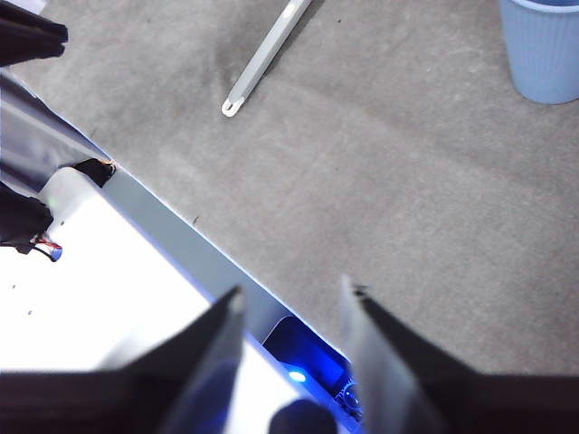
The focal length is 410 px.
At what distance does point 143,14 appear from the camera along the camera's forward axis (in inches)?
22.09

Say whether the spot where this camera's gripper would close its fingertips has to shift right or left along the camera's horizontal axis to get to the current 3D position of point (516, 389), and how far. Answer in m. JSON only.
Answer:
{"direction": "right", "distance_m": 0.030}

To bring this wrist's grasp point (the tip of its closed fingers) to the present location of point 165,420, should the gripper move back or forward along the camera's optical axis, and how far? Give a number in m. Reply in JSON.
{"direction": "back", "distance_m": 0.067}

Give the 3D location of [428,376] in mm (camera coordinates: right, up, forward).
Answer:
(25, -31, 79)

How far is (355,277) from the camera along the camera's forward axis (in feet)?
1.056

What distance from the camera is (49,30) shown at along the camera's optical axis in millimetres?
312

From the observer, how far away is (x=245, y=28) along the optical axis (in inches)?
18.32

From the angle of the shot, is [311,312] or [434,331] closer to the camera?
[434,331]

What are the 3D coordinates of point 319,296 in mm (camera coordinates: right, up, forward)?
(19, -65, 330)

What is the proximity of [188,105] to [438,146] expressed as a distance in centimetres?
28.3

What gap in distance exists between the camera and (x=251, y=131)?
1.361ft

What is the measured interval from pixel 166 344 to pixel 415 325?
237 mm

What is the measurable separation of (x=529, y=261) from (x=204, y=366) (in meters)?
0.259

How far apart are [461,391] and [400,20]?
1.272 feet

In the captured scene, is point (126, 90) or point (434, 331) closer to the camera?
point (434, 331)

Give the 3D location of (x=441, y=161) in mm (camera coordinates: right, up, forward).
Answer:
(113, 43, 322)

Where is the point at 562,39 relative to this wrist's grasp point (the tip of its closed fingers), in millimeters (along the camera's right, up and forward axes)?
(136, 116, 74)

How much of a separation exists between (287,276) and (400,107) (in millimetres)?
175

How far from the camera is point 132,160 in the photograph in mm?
476

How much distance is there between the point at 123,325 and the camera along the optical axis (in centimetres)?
42.2

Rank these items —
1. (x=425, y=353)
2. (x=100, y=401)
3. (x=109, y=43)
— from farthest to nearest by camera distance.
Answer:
1. (x=109, y=43)
2. (x=425, y=353)
3. (x=100, y=401)

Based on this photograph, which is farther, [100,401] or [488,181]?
[488,181]

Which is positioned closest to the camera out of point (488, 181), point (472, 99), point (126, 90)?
point (488, 181)

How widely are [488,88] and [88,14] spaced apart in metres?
0.594

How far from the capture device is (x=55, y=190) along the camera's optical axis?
0.540 m

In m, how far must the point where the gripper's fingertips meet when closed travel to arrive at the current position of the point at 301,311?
0.205

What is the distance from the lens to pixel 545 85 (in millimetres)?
260
